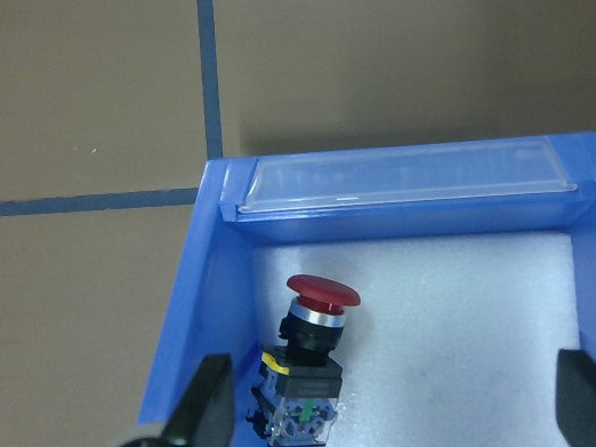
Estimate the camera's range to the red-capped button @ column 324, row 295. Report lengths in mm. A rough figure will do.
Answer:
257
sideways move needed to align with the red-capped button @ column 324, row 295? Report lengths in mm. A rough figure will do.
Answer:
24 to the left
